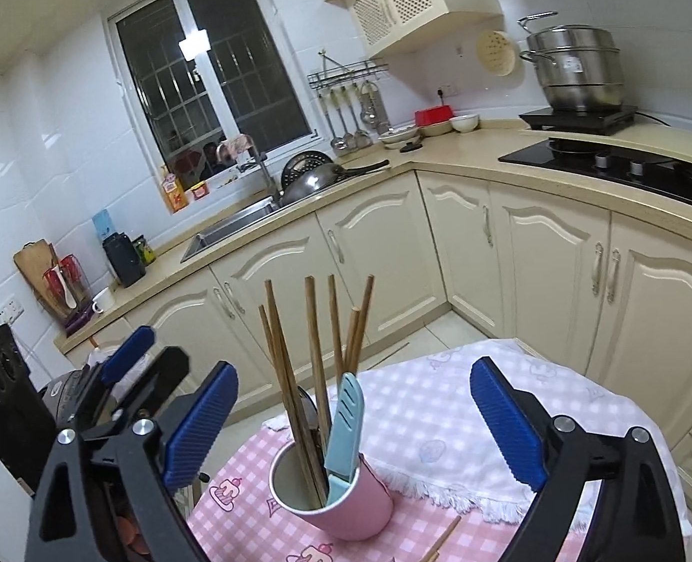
Compare the depth of the light blue sheathed knife at (347, 429) and the pink checked tablecloth at (252, 519); which is closer to the camera?
=> The light blue sheathed knife
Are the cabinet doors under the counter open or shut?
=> They are shut.
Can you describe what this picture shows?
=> A gripper with blue pads reaches over a table with a cup of utensils on checked cloths, in a kitchen with cream cabinets and a long counter.
Relative to the pink cup at (352, 509), how far back does the white fringed towel at (452, 419) sit?
=> 0.122 m
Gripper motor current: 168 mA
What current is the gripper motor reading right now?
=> The gripper motor current reads 168 mA.
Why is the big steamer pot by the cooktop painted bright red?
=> The steamer pot isn't red; it is silver-coloured metal.
